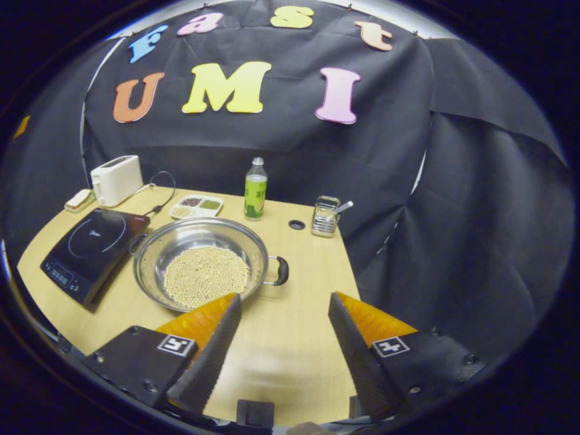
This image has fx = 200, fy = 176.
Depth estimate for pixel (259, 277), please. Approx. 353 mm
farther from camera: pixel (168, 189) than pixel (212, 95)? Yes
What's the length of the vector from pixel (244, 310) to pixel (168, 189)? Approx. 714 mm
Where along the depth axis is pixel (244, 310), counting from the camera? Approx. 330 mm
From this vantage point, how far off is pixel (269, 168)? Approx. 835 mm
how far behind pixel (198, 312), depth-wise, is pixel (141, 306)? Approx. 167 mm
